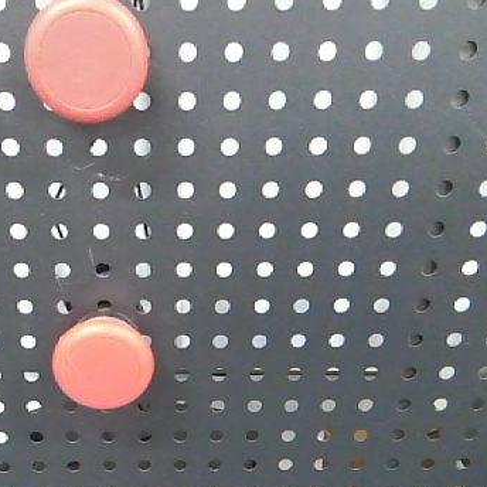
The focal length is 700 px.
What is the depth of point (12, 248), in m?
0.267
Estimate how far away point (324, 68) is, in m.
0.240
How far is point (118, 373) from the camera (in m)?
0.266
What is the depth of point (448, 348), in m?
0.289
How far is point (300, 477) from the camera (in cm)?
31.7
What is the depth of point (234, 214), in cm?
26.1
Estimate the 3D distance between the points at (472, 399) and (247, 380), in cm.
9.8
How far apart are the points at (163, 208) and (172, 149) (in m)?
0.022
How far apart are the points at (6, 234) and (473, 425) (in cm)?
21.5
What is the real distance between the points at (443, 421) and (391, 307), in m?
0.063
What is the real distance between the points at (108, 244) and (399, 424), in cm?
15.1
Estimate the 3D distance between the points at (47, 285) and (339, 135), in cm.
12.3
